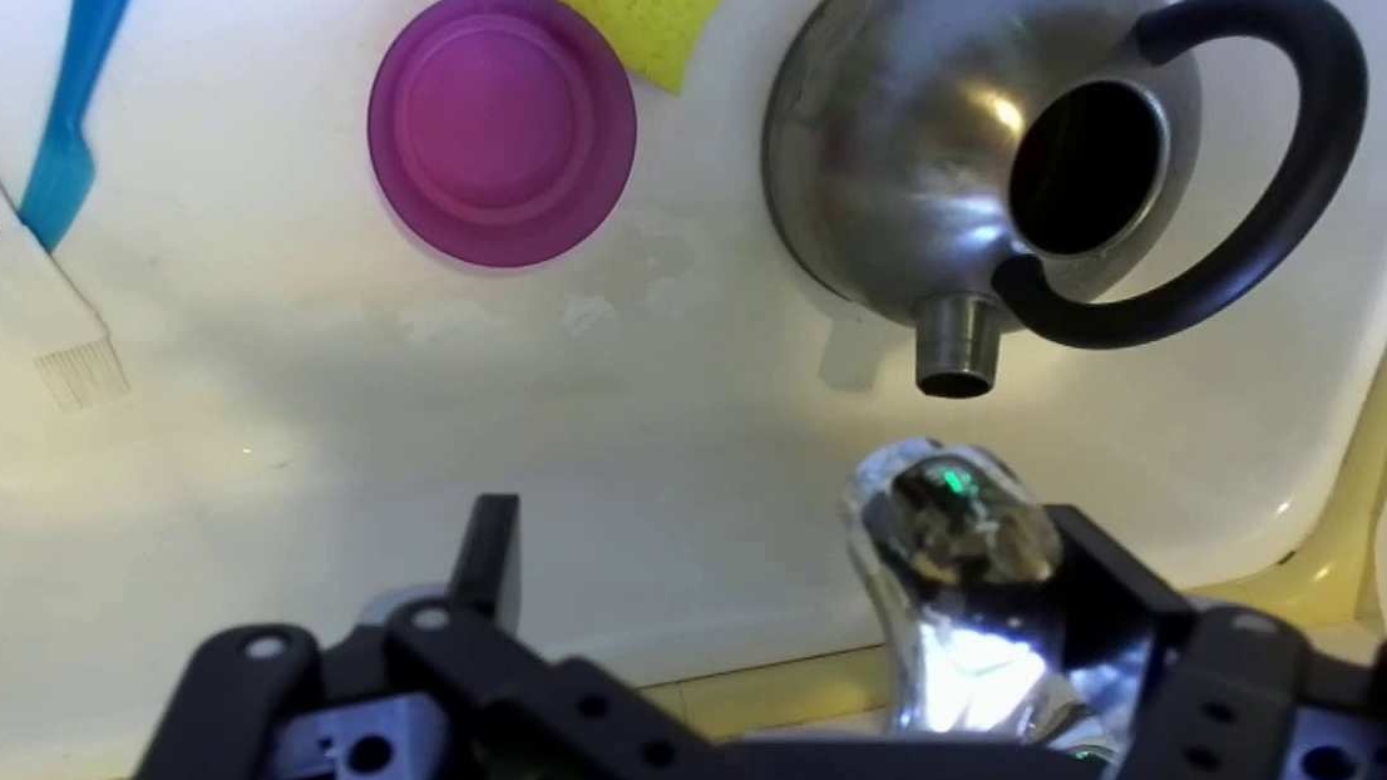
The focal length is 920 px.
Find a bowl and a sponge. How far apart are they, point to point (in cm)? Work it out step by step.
Bowl: pixel (492, 123), depth ≈ 44.0 cm
Sponge: pixel (653, 24), depth ≈ 42.4 cm
Offset across the image ≈ 8.6 cm
Depth offset = 44.0 - 42.4 = 1.6 cm
Straight-line distance = √(offset across the image² + depth offset²) = √(8.6² + 1.6²) = 8.7 cm
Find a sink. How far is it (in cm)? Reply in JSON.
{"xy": [307, 544], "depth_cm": 48.1}
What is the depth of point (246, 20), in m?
0.40
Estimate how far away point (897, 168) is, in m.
0.41
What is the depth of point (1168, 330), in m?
0.33
